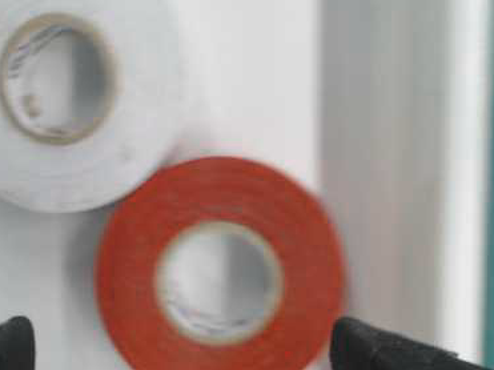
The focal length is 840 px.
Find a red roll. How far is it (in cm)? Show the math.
Position in the image: (224, 194)
Edge pixels: (100, 310), (340, 250)
Apparent size = √((340 - 100)² + (310 - 250)²) = 247 px
True size ≈ 7.3 cm
Distance from the camera = focal length × true size / apparent size = 840 × 7.3 / 247 = 24.8 cm
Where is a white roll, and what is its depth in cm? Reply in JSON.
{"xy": [64, 85], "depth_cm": 26.2}
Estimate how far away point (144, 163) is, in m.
0.25
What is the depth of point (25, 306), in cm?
28.2
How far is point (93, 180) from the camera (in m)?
0.25
